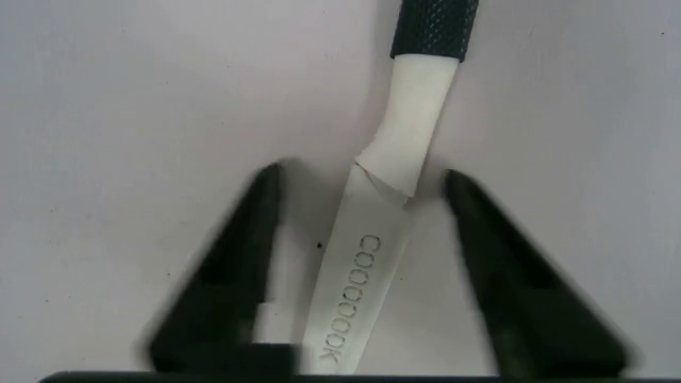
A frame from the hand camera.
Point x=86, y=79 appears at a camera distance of 127 mm.
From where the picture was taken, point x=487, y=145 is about 140 mm away.
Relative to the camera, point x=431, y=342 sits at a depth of 157 mm.
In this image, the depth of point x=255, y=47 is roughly 129 mm.
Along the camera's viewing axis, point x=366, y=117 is 134 mm out.
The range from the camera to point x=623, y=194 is 148 mm.
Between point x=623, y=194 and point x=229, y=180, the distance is 165 mm.
